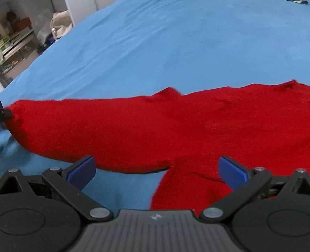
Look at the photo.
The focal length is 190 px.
* **distance between the blue bed sheet seen at (191, 43) and the spot at pixel (106, 137) (m):** 0.32
* **sensor-to-red knit sweater seen at (244, 128) distance (m):** 0.26
* **far object the spot at pixel (186, 26) vs the spot at pixel (263, 246):** spot at pixel (186, 26)
* **distance camera to the blue bed sheet seen at (191, 43) (m):** 0.43
* **range to the spot at pixel (182, 222) (m):** 0.06
* **the spot at pixel (266, 90) to the red knit sweater seen at (244, 128) dist (m):** 0.11
* **the spot at pixel (120, 98) camera distance (m):** 0.34
